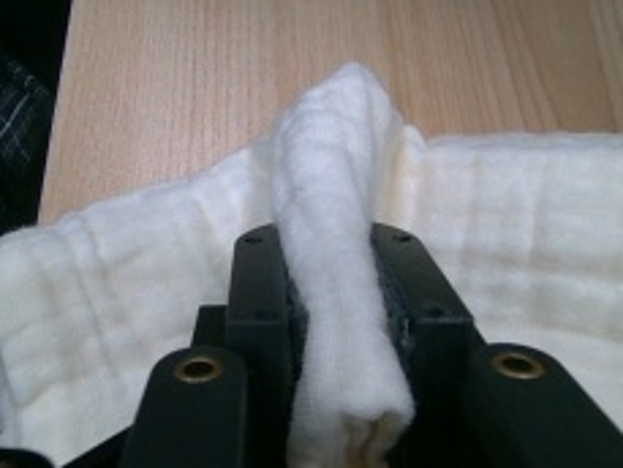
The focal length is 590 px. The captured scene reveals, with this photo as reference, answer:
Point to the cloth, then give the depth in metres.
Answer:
(580, 259), 0.093 metres

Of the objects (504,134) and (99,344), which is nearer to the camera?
(99,344)

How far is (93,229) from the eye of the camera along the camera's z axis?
96mm

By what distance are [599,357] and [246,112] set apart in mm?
88

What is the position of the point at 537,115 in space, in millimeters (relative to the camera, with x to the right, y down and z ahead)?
(49, -26, 131)

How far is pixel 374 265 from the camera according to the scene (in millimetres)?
84

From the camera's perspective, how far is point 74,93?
14.5 centimetres

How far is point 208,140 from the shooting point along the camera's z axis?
0.135 meters

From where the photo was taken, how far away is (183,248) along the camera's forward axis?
9.6 centimetres

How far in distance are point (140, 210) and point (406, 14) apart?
8.7 cm

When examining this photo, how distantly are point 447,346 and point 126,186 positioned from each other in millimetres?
88

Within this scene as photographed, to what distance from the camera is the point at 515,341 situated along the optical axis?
9.2 centimetres

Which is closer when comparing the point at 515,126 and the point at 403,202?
the point at 403,202

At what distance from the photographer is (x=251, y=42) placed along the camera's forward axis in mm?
147

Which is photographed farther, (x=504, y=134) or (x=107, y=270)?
(x=504, y=134)

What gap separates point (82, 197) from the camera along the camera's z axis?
0.131 meters

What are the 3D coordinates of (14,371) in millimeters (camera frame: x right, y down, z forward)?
(-44, 21, 86)
